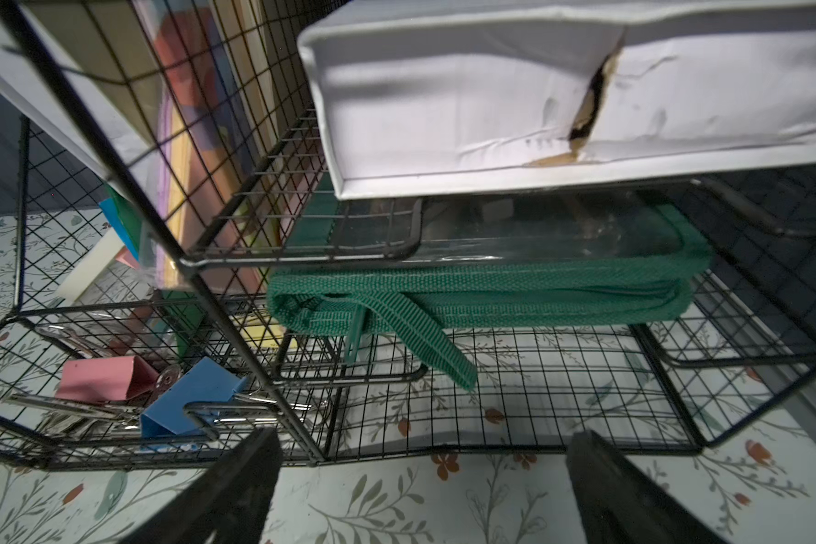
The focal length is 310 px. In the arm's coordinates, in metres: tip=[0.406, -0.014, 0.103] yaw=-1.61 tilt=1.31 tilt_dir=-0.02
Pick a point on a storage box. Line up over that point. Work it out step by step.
Storage box: pixel (509, 94)
Spot straight below the gripper: (439, 525)
Gap right in the image ~ 0.027 m
Gap up in the image ~ 0.057 m
Image right, in the arm's axes = (cos(yaw), sin(yaw)) = (cos(-1.61), sin(-1.61)) = (-0.039, -0.999)
Image up, in the arm's axes = (-sin(yaw), cos(yaw)) = (0.999, -0.039)
Move = gap right * image right + gap up * image up = 0.027 * (-0.039, -0.999) + 0.057 * (0.999, -0.039) = (0.056, -0.029) m
New position = tip + move = (0.406, -0.014) + (0.056, -0.029) = (0.462, -0.043) m
Length of the move = sqrt(0.056**2 + (-0.029)**2) = 0.063 m
Lined up to begin with (within 0.02 m)? 0.063 >= 0.02, so no
